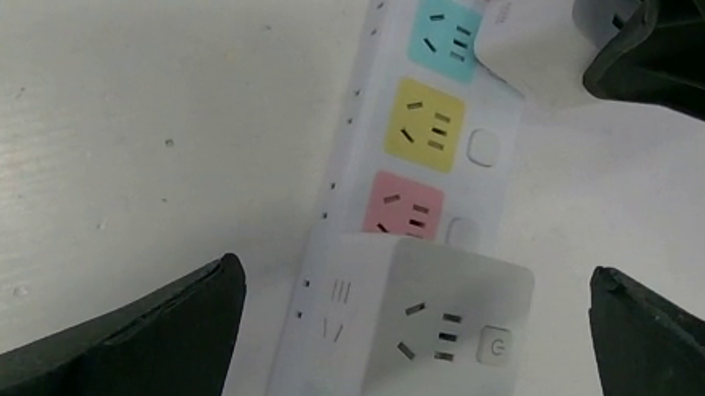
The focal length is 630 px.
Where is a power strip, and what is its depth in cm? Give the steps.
Pixel: (422, 154)
Endpoints: (340, 124), (511, 163)
Size in pixels = sqrt((511 - 340)^2 + (163 - 124)^2) = 175 px
True size: about 8.1 cm
Distance from the camera = focal length * true size / size in pixels = 630 * 8.1 / 175 = 29.2 cm
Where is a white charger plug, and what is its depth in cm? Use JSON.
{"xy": [543, 31], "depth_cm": 22.9}
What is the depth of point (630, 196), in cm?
37.4
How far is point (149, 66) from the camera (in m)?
0.246
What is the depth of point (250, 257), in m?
0.263
